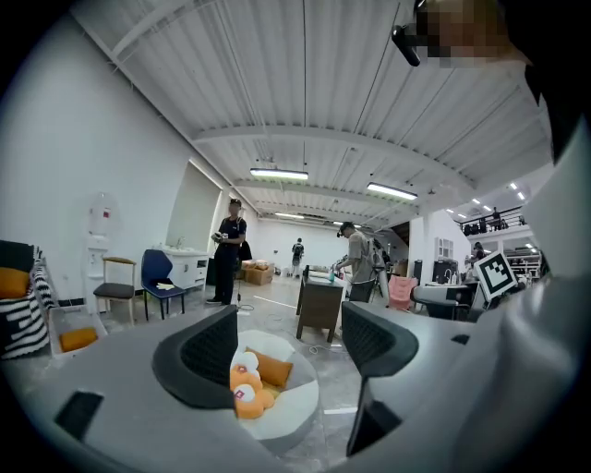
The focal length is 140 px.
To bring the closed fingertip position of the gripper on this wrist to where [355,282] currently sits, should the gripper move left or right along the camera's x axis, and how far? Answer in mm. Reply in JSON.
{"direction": "right", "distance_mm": 786}

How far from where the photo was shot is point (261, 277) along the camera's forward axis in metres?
3.71

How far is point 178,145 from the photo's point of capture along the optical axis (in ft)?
5.65

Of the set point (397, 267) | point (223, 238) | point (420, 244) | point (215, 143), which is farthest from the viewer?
point (397, 267)

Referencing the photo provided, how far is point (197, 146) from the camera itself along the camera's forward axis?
196.3cm

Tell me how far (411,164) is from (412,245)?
280.6 centimetres

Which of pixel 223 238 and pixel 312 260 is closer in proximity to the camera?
pixel 223 238

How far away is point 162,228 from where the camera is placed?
69.98 inches

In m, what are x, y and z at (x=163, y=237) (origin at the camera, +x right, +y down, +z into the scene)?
(-2.113, 0.018, 1.831)

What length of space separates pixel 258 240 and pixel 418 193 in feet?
16.82

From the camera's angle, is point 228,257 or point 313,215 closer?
point 228,257

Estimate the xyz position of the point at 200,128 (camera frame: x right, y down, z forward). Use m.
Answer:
(-1.557, -1.855, 1.780)

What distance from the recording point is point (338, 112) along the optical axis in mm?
1363

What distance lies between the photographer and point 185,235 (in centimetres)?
240.6

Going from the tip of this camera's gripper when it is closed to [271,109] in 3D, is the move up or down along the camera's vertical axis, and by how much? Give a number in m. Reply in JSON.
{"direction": "up", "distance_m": 1.745}

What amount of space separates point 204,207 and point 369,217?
5128 millimetres

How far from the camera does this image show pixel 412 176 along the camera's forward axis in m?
2.15

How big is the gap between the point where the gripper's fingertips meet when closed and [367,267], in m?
1.76

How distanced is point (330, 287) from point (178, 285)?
223.0 cm

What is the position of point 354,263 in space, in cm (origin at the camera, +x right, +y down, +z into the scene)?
(79.4, 34.4, 167.3)

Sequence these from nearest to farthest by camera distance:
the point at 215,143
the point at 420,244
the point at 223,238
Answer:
the point at 223,238 < the point at 215,143 < the point at 420,244

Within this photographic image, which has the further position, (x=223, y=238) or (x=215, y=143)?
(x=215, y=143)

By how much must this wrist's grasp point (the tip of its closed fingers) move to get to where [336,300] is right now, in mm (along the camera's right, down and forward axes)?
(519, 699, 1404)

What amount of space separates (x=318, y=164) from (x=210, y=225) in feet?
9.62

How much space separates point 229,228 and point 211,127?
1.75 meters

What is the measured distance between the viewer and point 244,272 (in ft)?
12.48

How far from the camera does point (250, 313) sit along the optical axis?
77.59 inches
